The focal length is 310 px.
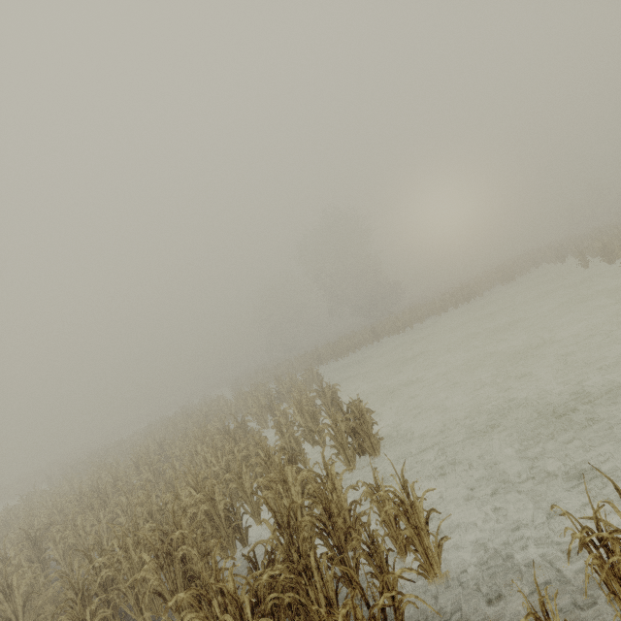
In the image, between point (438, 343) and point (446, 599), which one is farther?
point (438, 343)

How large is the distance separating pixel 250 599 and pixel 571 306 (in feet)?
60.8

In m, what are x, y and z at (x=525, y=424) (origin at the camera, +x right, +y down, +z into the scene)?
(5.28, 2.80, 7.62)

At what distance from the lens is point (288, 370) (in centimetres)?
3362

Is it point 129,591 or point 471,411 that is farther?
point 471,411

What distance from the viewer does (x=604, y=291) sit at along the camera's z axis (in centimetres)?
1546

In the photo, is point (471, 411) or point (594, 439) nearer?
point (594, 439)

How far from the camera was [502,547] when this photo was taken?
4.70 metres

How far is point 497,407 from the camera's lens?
9031 mm

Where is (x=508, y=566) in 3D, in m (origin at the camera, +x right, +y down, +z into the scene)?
(2.80, 3.61, 4.38)

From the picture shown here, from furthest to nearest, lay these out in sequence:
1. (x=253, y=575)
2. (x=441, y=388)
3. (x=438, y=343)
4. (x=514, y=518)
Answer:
(x=438, y=343) > (x=441, y=388) > (x=514, y=518) > (x=253, y=575)

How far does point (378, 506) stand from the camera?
498 cm

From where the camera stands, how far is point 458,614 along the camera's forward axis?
13.2ft

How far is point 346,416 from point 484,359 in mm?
8078

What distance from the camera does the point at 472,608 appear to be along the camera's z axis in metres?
4.02

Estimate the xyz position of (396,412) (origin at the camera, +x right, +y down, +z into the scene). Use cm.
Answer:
(324, 386, 1172)

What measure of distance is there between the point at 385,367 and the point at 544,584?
1558 centimetres

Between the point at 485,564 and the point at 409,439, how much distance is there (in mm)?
4778

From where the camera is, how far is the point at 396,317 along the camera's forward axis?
31203mm

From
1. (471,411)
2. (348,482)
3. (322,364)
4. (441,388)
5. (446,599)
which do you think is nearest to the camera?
(446,599)
